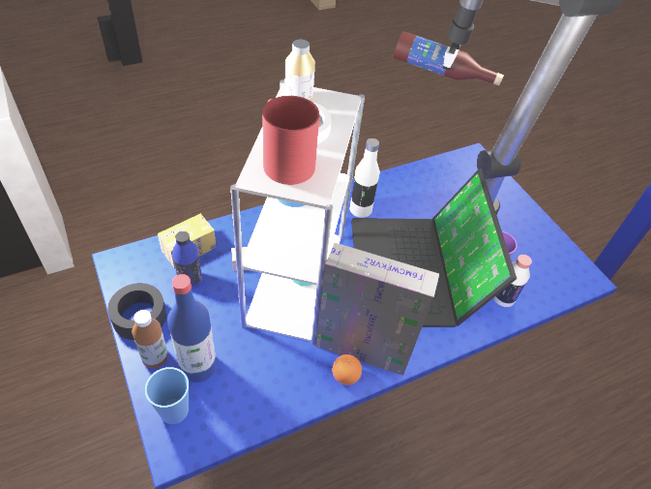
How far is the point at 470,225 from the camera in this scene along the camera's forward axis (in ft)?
4.354

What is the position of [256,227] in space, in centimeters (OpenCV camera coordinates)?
(-14.0, -3.6, 115.1)

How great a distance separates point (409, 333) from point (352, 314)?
114 mm

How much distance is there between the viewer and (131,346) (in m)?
1.203

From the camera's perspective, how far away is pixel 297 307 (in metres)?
1.287

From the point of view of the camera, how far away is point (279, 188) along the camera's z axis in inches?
36.51

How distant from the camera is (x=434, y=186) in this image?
1584 mm

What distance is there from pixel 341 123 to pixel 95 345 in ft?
5.272

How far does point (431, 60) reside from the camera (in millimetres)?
1543

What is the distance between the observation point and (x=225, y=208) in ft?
8.888

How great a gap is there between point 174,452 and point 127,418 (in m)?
1.077

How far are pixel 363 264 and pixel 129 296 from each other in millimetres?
555

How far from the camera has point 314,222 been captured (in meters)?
1.171

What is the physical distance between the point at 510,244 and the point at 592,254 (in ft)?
5.102

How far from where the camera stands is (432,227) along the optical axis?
1469 mm

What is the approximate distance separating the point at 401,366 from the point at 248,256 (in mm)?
394

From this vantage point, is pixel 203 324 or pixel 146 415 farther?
pixel 146 415

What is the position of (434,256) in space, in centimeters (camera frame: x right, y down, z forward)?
(27.1, 2.8, 140.6)

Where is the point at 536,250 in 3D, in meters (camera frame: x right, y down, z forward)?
(0.543, 0.015, 1.461)
